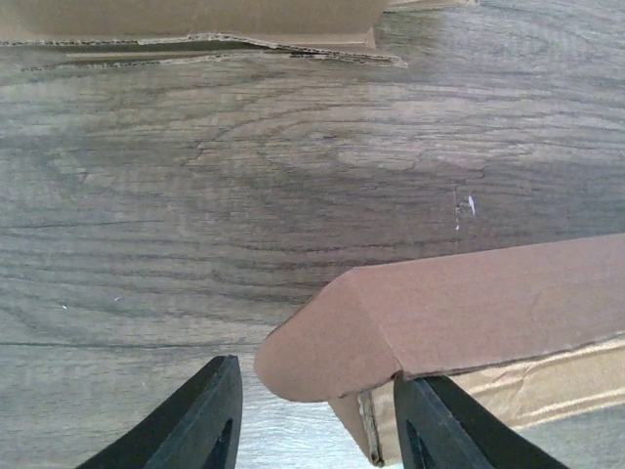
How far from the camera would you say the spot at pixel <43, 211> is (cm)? 19.8 cm
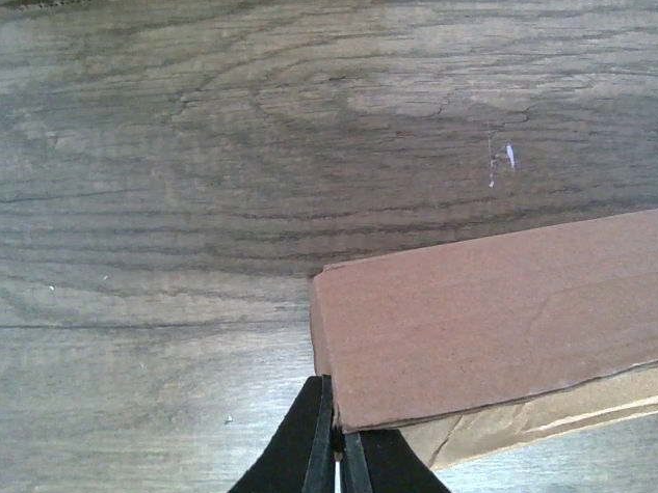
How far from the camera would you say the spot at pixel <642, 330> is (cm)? 9.6 cm
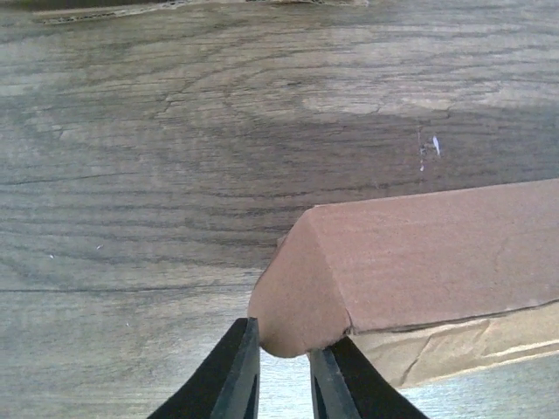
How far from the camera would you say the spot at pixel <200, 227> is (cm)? 19.3 cm
